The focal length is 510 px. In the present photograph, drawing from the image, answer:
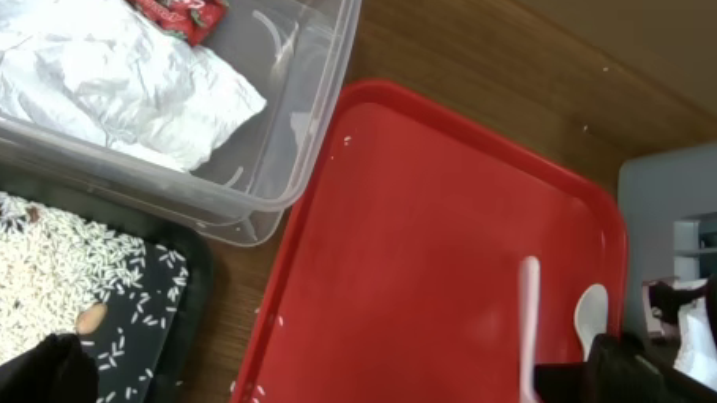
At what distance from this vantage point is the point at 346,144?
38.2 cm

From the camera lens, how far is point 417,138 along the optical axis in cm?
40.9

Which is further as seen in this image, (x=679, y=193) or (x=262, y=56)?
(x=679, y=193)

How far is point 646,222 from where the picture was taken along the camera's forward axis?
0.457 metres

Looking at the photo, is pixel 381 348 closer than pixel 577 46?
Yes

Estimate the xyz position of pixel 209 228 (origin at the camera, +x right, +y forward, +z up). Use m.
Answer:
(-0.096, 0.328, -0.017)

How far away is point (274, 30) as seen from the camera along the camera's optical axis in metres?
0.374

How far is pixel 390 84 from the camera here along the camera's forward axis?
39.5cm

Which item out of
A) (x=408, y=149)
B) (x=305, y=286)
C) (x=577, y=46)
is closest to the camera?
(x=305, y=286)

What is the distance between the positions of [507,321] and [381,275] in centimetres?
11.4

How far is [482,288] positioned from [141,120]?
275 mm

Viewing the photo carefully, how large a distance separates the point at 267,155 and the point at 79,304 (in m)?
0.146

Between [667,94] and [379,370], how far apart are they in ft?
1.438

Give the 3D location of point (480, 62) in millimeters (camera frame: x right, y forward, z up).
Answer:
(109, 457, 124)

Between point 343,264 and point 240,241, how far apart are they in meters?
0.075

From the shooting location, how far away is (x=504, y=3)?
48.4 centimetres

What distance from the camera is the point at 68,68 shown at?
0.915 ft

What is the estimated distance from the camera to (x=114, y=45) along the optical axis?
29.6 cm

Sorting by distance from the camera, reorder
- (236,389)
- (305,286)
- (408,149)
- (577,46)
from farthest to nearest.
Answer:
(577,46)
(408,149)
(305,286)
(236,389)

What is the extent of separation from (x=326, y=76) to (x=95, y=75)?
0.442 feet

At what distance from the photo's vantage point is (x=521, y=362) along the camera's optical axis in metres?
0.407

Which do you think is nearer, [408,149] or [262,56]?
[262,56]

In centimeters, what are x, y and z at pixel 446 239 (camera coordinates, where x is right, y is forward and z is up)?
(6.7, 40.1, -2.9)
